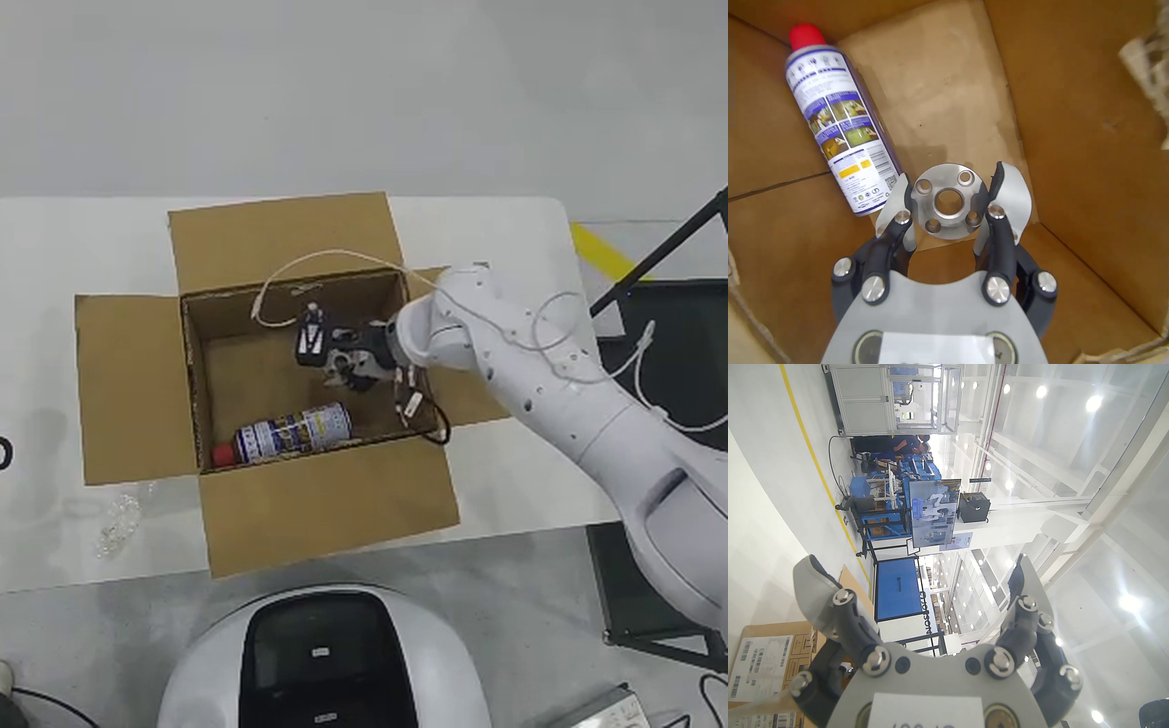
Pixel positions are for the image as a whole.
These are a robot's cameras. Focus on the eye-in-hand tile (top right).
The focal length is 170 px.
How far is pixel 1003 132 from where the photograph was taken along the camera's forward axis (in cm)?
19.2

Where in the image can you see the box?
(1073, 103)

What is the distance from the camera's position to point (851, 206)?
162mm

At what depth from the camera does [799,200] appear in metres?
0.14

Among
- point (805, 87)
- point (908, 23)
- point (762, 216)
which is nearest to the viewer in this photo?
point (762, 216)

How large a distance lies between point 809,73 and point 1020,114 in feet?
0.67

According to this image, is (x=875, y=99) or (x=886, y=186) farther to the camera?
(x=875, y=99)

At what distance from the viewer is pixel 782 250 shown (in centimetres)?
11.1

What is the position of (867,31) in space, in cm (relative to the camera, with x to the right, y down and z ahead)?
(-8.4, -16.3, 17.5)

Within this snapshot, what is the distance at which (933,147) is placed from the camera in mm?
201

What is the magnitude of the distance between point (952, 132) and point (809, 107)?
0.461 ft

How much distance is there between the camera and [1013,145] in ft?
0.64

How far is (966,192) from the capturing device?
117 mm

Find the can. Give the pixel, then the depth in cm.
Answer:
(839, 117), 14.1 cm

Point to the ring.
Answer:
(946, 183)

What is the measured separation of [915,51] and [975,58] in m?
0.07

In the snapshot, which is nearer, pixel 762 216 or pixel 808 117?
pixel 762 216

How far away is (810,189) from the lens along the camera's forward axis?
0.15m

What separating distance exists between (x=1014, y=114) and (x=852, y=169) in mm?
181

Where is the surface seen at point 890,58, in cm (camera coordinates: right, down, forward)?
(-5.9, -13.4, 18.2)
